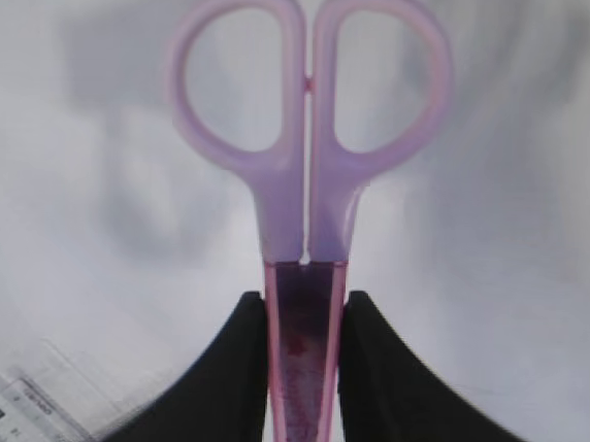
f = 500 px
How far apart are point 532,78 and point 436,89 in real space, point to point? Use a full sentence.
Answer: The actual distance between point 532,78 and point 436,89 is close to 0.029 meters.
How far apart are point 21,197 and point 407,281 in real space, point to point? Use a full sentence.
Answer: The actual distance between point 21,197 and point 407,281 is close to 0.133 meters.
How far apart are point 56,139 and point 69,179 in real space, point to point? Use a full sentence.
Answer: The actual distance between point 56,139 and point 69,179 is close to 0.013 meters.
